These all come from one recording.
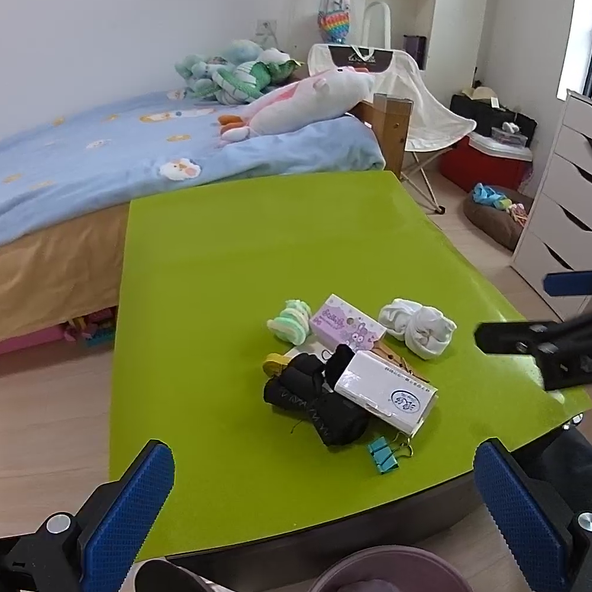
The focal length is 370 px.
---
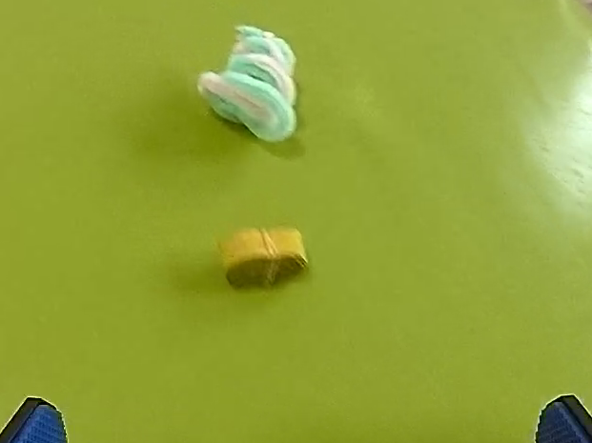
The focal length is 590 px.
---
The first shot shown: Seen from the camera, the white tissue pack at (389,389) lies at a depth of 0.25 m.
